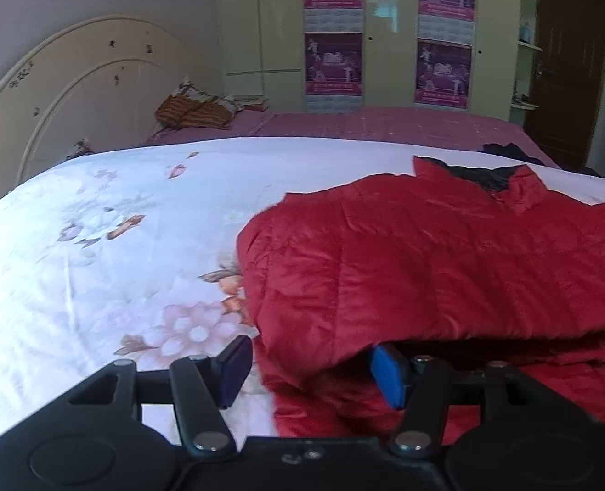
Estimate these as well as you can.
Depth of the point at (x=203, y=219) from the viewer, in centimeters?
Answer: Around 35.1 centimeters
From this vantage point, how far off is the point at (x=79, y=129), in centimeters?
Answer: Around 99.7 centimeters
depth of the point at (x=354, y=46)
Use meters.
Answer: Around 2.010 meters
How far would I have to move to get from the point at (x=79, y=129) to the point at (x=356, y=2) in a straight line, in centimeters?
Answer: Around 183.8 centimeters
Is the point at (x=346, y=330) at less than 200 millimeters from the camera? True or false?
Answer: True
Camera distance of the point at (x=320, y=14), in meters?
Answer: Around 1.916 meters
